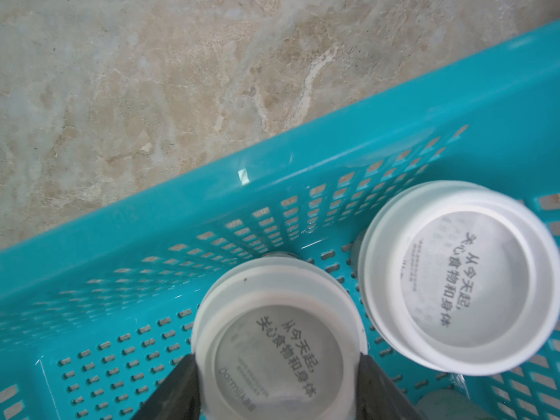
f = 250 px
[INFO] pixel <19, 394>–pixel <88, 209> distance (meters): 0.117
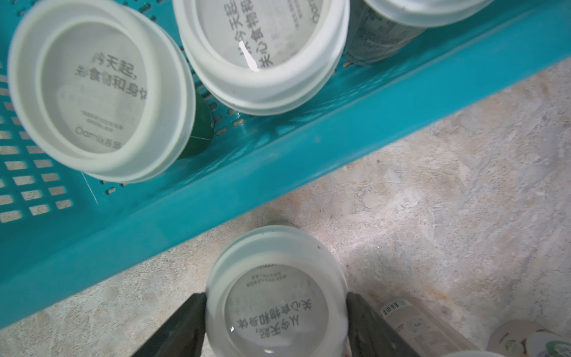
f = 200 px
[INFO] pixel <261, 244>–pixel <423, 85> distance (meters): 0.078
